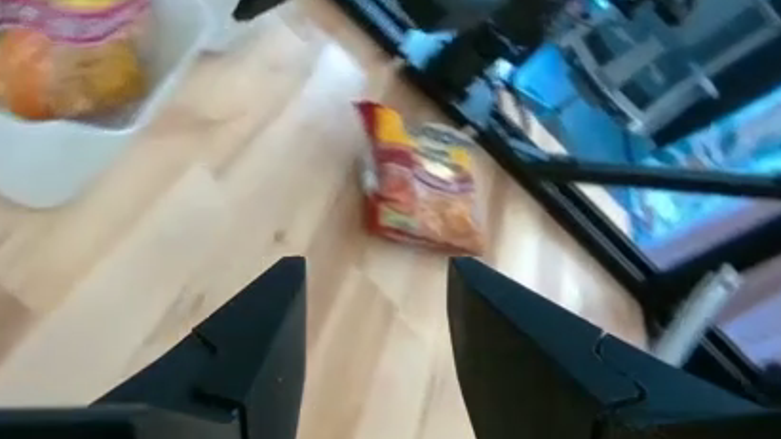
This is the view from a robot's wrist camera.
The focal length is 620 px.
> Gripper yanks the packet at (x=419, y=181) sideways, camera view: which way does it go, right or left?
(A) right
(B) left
B
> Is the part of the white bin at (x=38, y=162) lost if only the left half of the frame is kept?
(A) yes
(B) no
B
